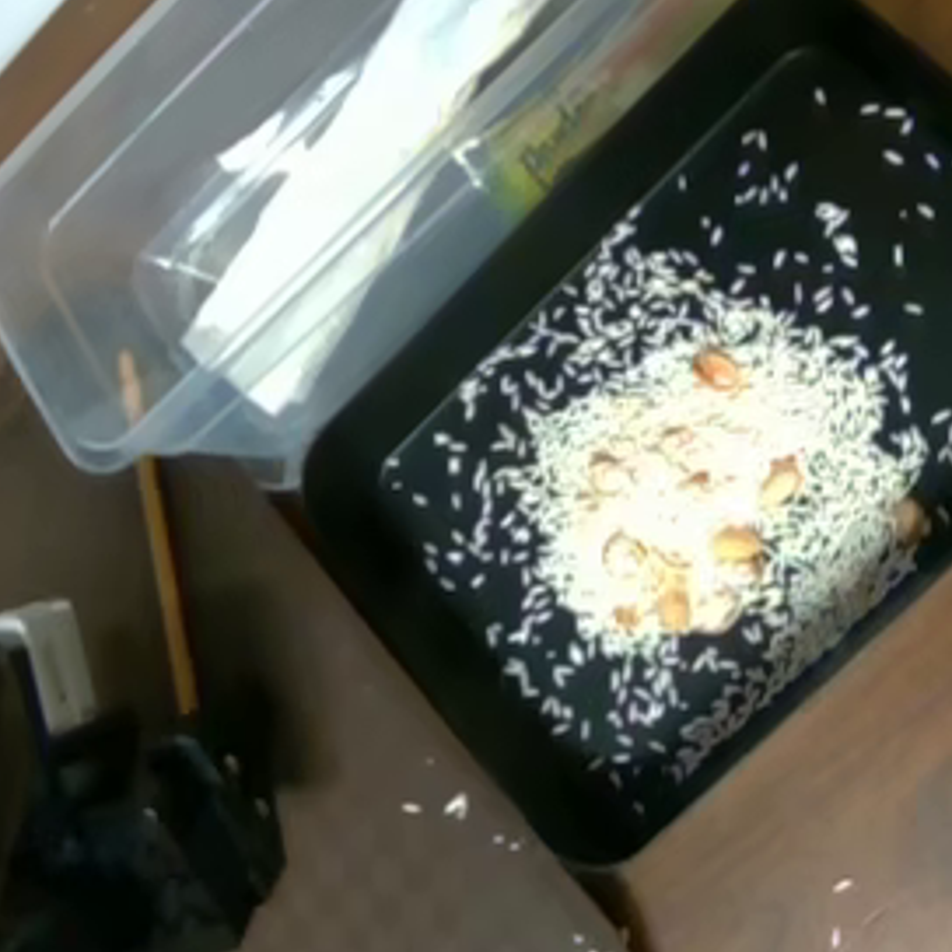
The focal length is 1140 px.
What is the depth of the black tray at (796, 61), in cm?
40.5
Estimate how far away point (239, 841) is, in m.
0.374
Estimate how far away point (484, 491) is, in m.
0.439
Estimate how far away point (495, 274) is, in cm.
43.2
